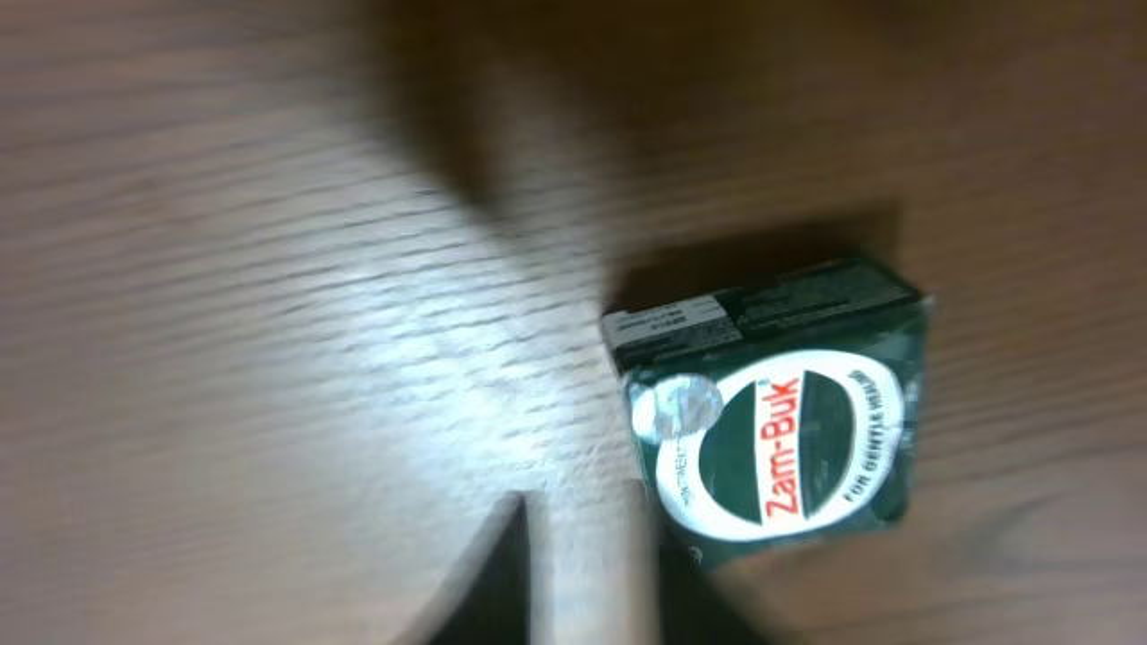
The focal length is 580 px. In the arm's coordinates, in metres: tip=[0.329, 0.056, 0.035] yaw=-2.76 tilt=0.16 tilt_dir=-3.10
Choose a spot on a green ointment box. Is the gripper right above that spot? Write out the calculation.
Green ointment box: pixel (771, 369)
Where the gripper would land: (540, 382)
Error right in the image ~ 0.041 m
Error up in the image ~ 0.015 m
Image right, in the arm's axes = (cos(yaw), sin(yaw)) = (cos(-2.76), sin(-2.76)) = (-0.928, -0.372)
Image up, in the arm's axes = (-sin(yaw), cos(yaw)) = (0.372, -0.928)
Move = error right * image right + error up * image up = 0.041 * (-0.928, -0.372) + 0.015 * (0.372, -0.928) = (-0.032, -0.029) m
Target = tip + move = (0.329, 0.056) + (-0.032, -0.029) = (0.297, 0.027) m
Distance to move = sqrt((-0.032)**2 + (-0.029)**2) = 0.043 m
Lined up (within 0.02 m)? 0.043 >= 0.02, so no
